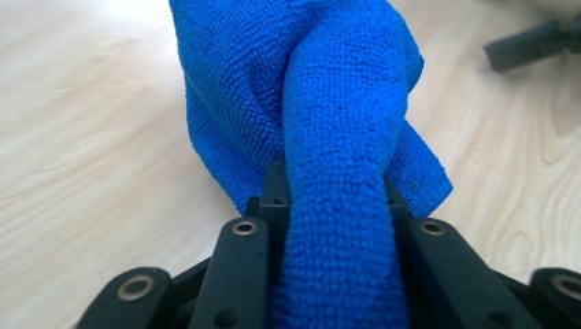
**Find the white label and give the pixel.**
white label not found

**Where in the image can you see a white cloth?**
not visible

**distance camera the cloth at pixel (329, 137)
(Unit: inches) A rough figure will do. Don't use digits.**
three inches

